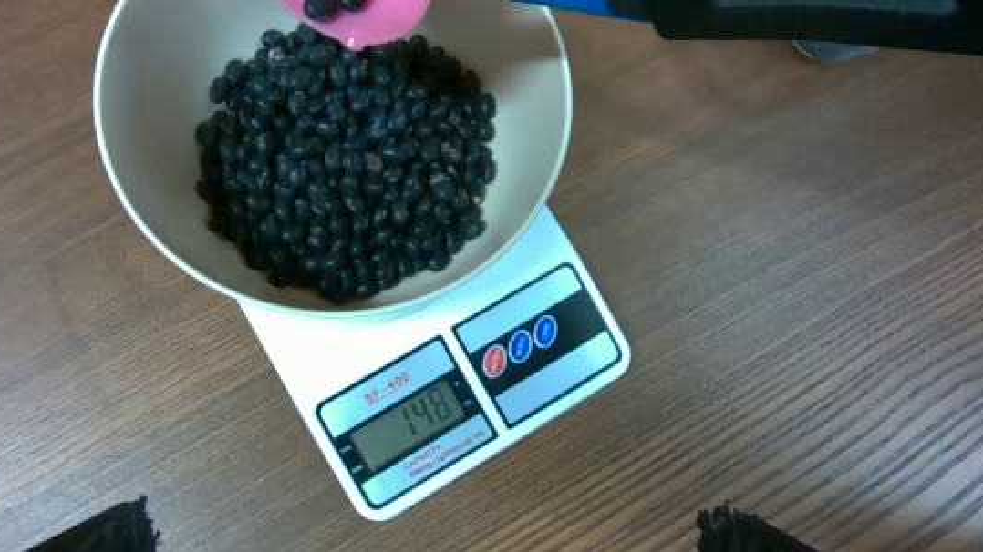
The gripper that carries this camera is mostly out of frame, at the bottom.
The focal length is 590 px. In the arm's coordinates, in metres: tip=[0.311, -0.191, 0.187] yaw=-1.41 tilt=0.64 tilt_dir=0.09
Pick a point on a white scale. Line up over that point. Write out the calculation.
White scale: at (447, 379)
Going straight down, the gripper lands at: (419, 474)
Gap right in the picture: about 0.013 m
Gap up in the picture: about 0.043 m
Picture right, in the arm's axes = (cos(yaw), sin(yaw)) = (cos(-1.41), sin(-1.41)) = (0.160, -0.987)
Picture up, in the arm's axes = (-sin(yaw), cos(yaw)) = (0.987, 0.160)
Move = gap right * picture right + gap up * picture up = 0.013 * (0.160, -0.987) + 0.043 * (0.987, 0.160) = (0.045, -0.006) m
Target = tip + move = (0.311, -0.191) + (0.045, -0.006) = (0.356, -0.197) m
Distance to move = sqrt(0.045^2 + (-0.006)^2) = 0.045 m
Lined up to begin with (within 0.02 m)? 0.045 >= 0.02, so no
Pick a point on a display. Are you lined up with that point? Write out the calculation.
Display: at (407, 427)
Going straight down, the gripper lands at: (419, 474)
Gap right in the picture: about -0.006 m
Gap up in the picture: about 0.021 m
Picture right, in the arm's axes = (cos(yaw), sin(yaw)) = (cos(-1.41), sin(-1.41)) = (0.160, -0.987)
Picture up, in the arm's axes = (-sin(yaw), cos(yaw)) = (0.987, 0.160)
Move = gap right * picture right + gap up * picture up = -0.006 * (0.160, -0.987) + 0.021 * (0.987, 0.160) = (0.020, 0.009) m
Target = tip + move = (0.311, -0.191) + (0.020, 0.009) = (0.331, -0.182) m
Distance to move = sqrt(0.020^2 + 0.009^2) = 0.022 m
Lined up (within 0.02 m)? 0.022 >= 0.02, so no
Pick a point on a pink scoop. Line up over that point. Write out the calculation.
Pink scoop: at (351, 26)
Going straight down, the gripper lands at: (419, 474)
Gap right in the picture: about -0.027 m
Gap up in the picture: about 0.150 m
Picture right, in the arm's axes = (cos(yaw), sin(yaw)) = (cos(-1.41), sin(-1.41)) = (0.160, -0.987)
Picture up, in the arm's axes = (-sin(yaw), cos(yaw)) = (0.987, 0.160)
Move = gap right * picture right + gap up * picture up = -0.027 * (0.160, -0.987) + 0.150 * (0.987, 0.160) = (0.144, 0.051) m
Target = tip + move = (0.311, -0.191) + (0.144, 0.051) = (0.455, -0.140) m
Distance to move = sqrt(0.144^2 + 0.051^2) = 0.153 m
Lined up to begin with (within 0.02 m)? 0.153 >= 0.02, so no
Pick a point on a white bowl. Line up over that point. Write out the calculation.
White bowl: at (172, 42)
Going straight down, the gripper lands at: (419, 474)
Gap right in the picture: about -0.101 m
Gap up in the picture: about 0.168 m
Picture right, in the arm's axes = (cos(yaw), sin(yaw)) = (cos(-1.41), sin(-1.41)) = (0.160, -0.987)
Picture up, in the arm's axes = (-sin(yaw), cos(yaw)) = (0.987, 0.160)
Move = gap right * picture right + gap up * picture up = -0.101 * (0.160, -0.987) + 0.168 * (0.987, 0.160) = (0.150, 0.127) m
Target = tip + move = (0.311, -0.191) + (0.150, 0.127) = (0.461, -0.064) m
Distance to move = sqrt(0.150^2 + 0.127^2) = 0.197 m
Lined up to begin with (within 0.02 m)? 0.197 >= 0.02, so no
